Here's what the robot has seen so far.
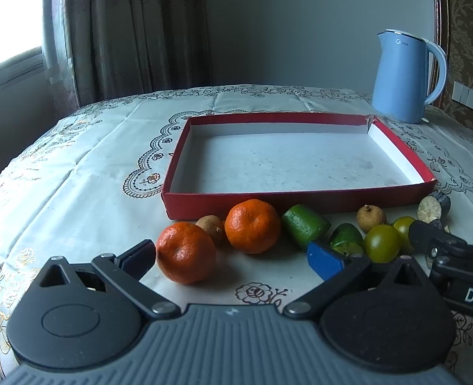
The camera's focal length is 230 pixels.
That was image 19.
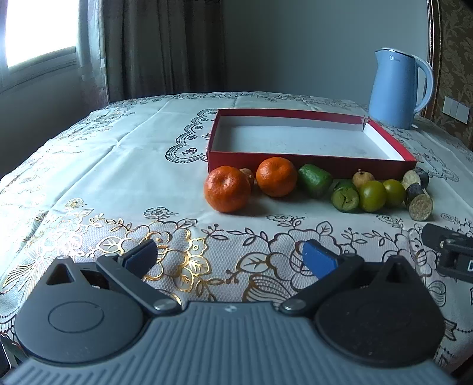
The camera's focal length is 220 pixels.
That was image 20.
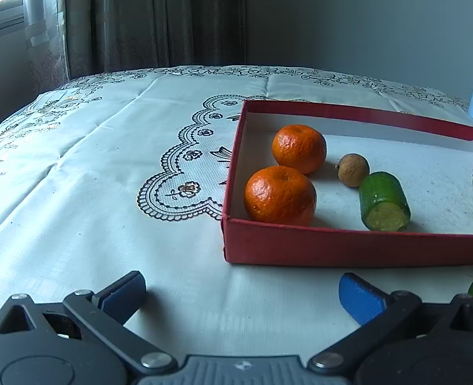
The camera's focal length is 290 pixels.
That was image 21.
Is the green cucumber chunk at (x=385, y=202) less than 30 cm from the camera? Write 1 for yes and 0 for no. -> 1
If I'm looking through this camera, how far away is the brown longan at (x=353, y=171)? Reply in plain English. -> Somewhere near 21.1 cm.
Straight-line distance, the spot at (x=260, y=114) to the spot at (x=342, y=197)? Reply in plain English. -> It comes to 13.2 cm.
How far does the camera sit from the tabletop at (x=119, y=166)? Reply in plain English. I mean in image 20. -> 30.2 cm or so.
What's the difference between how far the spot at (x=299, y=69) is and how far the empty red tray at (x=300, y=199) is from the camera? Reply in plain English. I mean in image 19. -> The gap is 87.2 cm.
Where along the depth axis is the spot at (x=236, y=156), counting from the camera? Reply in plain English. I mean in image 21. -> Approximately 20.3 cm.
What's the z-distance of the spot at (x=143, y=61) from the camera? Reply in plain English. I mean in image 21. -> Its depth is about 80.1 cm.
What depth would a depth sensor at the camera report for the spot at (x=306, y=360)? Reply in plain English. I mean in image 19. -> 4.1 cm or so.
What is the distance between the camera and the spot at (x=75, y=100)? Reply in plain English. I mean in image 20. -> Close to 71.5 cm.
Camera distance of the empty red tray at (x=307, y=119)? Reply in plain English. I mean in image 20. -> About 40.5 cm.
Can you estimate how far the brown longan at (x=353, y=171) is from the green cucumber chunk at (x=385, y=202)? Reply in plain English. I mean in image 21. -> About 5.3 cm apart.
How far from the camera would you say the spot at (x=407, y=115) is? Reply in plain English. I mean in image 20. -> Somewhere near 46.0 cm.
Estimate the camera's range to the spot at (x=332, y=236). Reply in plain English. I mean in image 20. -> Maybe 17.1 cm.
